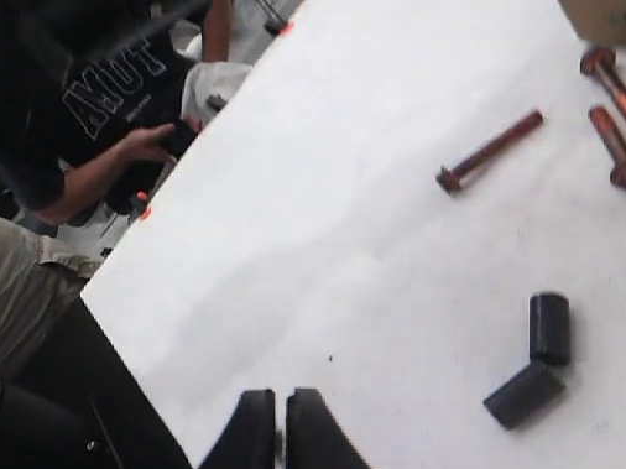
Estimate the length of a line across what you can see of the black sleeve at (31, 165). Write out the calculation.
Real size ≈ 9.5 cm
Endpoints: (7, 186), (47, 153)
Apparent size = sqrt((47 - 7)^2 + (186 - 153)^2) = 52 px
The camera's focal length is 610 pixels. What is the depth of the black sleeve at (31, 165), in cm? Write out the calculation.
Depth = focal length * real size / apparent size = 610 * 9.5 / 52 = 111.4 cm
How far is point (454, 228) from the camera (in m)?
0.376
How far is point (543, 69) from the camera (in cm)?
40.2
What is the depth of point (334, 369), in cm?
37.9
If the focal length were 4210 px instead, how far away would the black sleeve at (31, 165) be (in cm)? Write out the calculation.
Depth = focal length * real size / apparent size = 4210 * 9.5 / 52 = 769.1 cm
